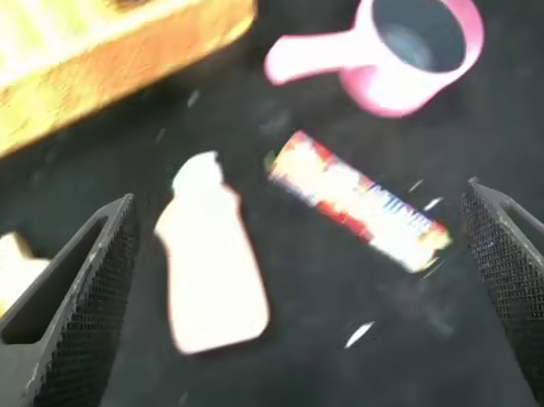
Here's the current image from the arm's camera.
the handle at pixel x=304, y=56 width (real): 0.9 in
